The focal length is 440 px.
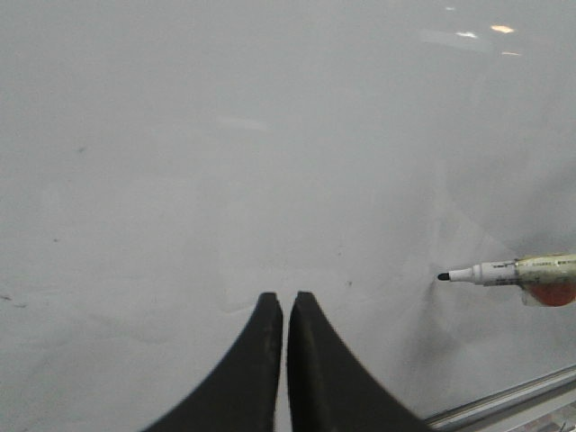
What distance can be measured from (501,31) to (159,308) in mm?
224

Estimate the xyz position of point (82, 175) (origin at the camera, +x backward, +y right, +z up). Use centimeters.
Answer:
(-16.2, -7.5, 0.8)

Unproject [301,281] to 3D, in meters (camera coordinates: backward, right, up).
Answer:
(-0.230, 0.006, -0.043)

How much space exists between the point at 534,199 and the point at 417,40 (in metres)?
0.165

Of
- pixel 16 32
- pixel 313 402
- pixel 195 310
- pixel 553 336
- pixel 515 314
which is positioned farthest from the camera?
pixel 553 336

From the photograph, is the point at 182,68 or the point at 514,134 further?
the point at 514,134

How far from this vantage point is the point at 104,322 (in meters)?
0.184

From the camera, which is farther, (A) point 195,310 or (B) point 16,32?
(A) point 195,310

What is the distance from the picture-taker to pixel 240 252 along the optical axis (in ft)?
0.674

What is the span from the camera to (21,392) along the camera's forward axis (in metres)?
0.176

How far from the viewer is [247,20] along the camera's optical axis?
175mm

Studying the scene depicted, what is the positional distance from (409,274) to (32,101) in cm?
21.6

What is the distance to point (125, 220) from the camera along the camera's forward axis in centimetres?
17.5

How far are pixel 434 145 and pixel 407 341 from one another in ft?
0.443

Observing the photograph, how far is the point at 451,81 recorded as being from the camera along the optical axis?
0.769ft

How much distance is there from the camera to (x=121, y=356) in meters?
0.193

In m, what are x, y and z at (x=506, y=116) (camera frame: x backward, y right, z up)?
(-0.266, 0.129, 0.048)

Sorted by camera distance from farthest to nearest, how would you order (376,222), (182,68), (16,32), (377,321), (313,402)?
(377,321)
(376,222)
(182,68)
(16,32)
(313,402)

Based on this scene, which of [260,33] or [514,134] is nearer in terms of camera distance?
[260,33]

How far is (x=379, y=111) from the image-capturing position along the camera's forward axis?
0.714 ft

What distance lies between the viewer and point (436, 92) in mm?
231

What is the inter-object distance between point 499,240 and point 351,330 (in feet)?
0.415

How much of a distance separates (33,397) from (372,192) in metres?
0.177
